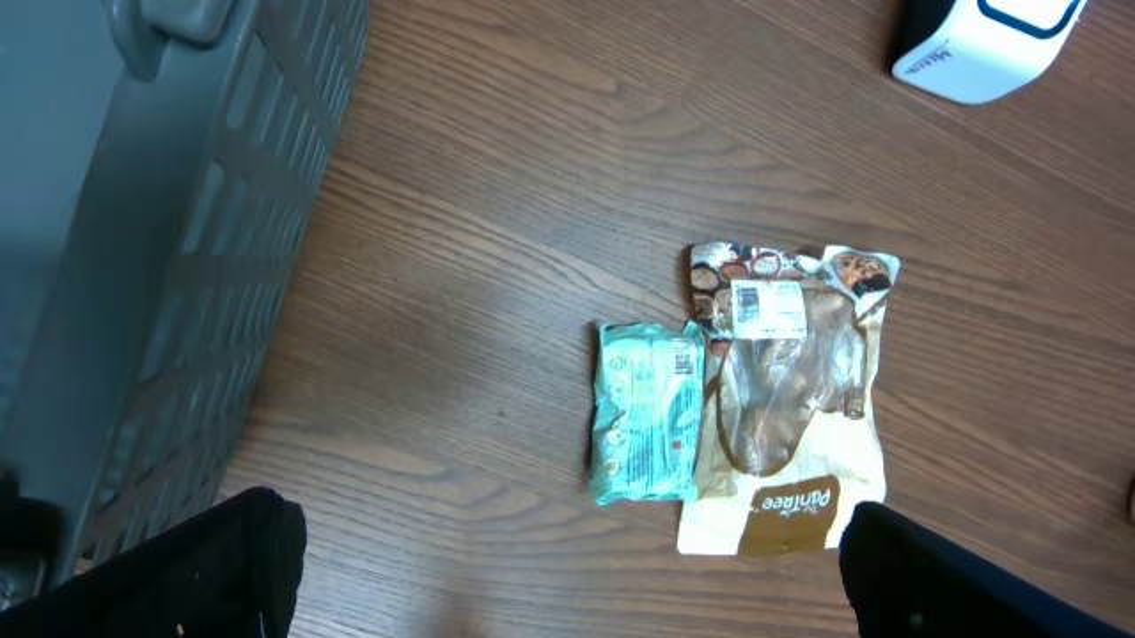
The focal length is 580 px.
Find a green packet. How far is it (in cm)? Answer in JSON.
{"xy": [651, 357], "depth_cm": 38.1}
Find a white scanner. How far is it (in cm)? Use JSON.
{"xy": [979, 45], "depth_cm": 37.9}
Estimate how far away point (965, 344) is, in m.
0.46
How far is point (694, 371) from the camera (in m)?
0.39
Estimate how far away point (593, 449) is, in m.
0.38
